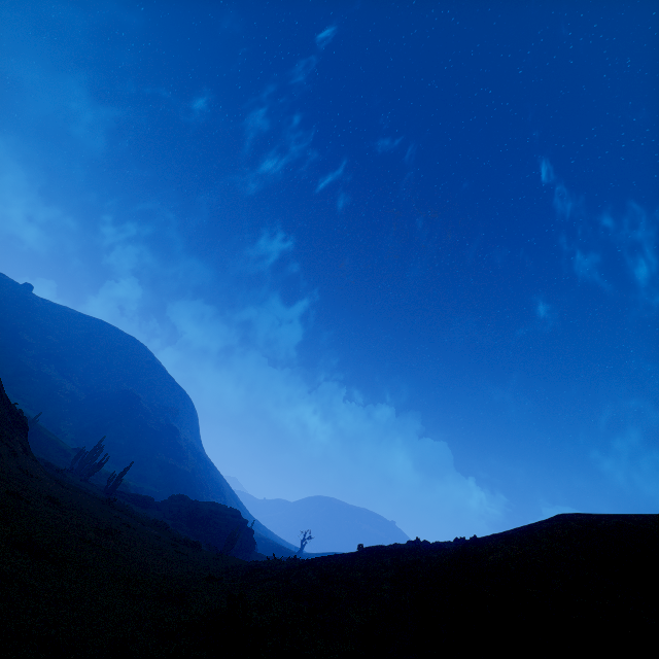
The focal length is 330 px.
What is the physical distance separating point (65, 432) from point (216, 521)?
47083mm

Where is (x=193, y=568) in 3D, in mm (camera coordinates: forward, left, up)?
(13180, 5457, -9576)

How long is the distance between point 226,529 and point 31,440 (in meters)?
34.3

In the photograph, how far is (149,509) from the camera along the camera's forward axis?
44062 millimetres

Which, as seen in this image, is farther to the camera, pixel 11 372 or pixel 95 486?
pixel 11 372

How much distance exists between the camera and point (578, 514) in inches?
137

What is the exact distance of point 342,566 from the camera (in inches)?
347

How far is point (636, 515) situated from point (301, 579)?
25.5 ft

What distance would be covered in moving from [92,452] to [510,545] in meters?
56.2

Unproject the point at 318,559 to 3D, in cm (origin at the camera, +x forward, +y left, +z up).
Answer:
(1038, 34, -725)

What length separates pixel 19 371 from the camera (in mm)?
73688

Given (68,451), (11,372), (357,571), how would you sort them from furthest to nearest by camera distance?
(11,372)
(68,451)
(357,571)

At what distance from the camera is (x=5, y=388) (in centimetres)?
6719

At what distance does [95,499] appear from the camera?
74.7ft

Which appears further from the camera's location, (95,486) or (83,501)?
(95,486)

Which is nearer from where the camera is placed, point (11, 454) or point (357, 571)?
point (357, 571)

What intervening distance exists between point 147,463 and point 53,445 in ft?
80.8

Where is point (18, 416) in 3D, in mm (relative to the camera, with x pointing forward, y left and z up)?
(21547, 20369, -5690)

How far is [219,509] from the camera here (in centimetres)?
4822

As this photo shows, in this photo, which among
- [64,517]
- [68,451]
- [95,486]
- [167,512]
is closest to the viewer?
[64,517]

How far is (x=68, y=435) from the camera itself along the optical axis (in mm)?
68812

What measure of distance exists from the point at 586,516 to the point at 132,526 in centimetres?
2104

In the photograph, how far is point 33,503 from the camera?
34.3ft
